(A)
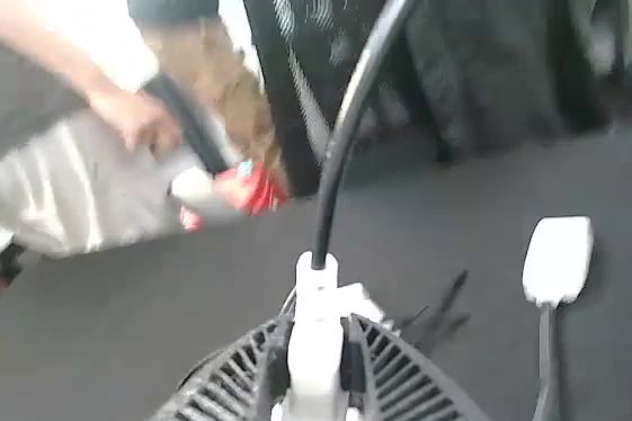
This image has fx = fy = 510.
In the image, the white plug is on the right.
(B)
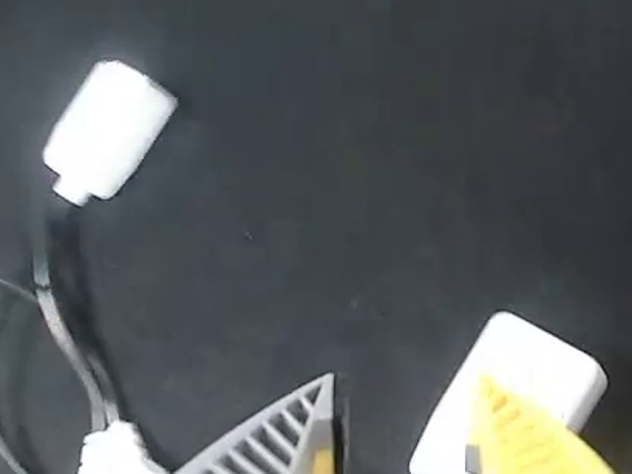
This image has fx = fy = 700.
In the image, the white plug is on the left.
